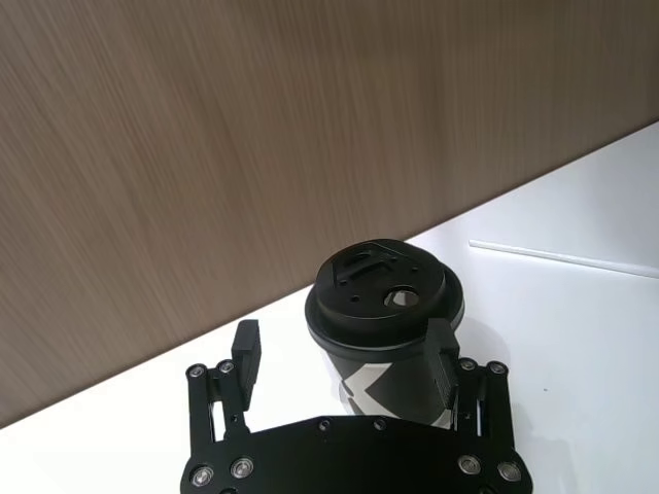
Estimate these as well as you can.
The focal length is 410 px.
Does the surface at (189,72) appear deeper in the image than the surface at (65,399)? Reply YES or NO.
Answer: NO
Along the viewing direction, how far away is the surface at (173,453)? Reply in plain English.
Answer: I'd say 11.3 inches.
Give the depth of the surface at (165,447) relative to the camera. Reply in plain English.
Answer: 11.6 inches, roughly.
